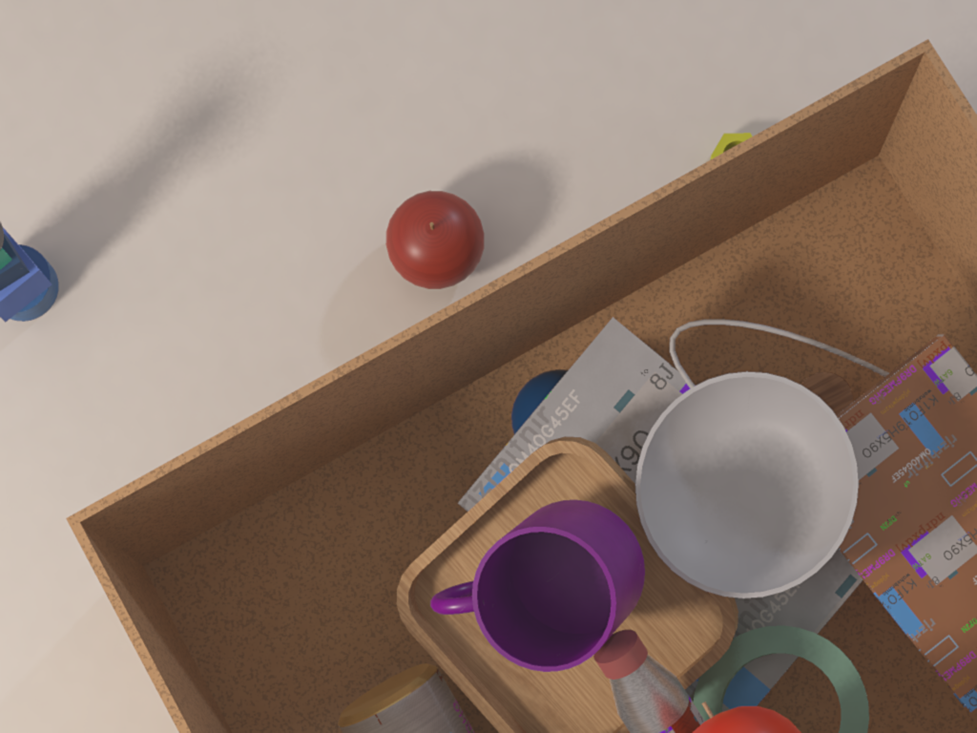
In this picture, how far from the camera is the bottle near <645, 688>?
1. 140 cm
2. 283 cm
1
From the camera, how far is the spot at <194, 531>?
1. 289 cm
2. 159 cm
2
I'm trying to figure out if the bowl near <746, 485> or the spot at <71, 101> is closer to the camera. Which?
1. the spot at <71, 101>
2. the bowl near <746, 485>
2
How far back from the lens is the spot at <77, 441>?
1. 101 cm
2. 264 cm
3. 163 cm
3
